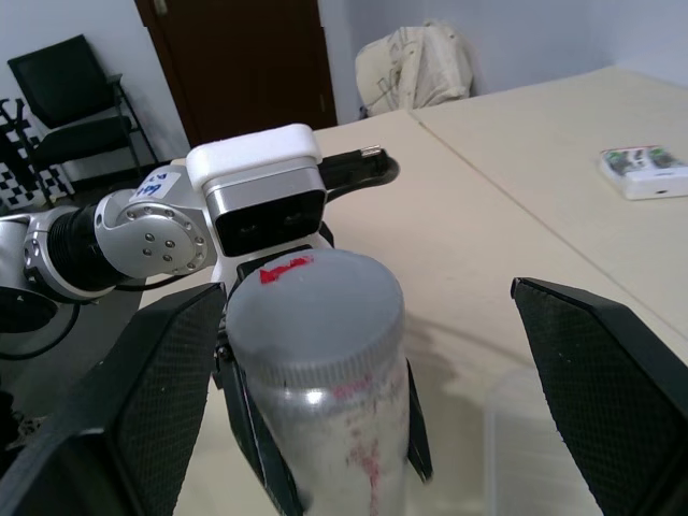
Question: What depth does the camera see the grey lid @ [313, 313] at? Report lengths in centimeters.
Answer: 10.3 cm

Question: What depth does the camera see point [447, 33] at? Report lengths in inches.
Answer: 49.0 in

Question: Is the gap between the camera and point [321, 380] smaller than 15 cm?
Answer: yes

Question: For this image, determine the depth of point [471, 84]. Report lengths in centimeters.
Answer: 129.9 cm

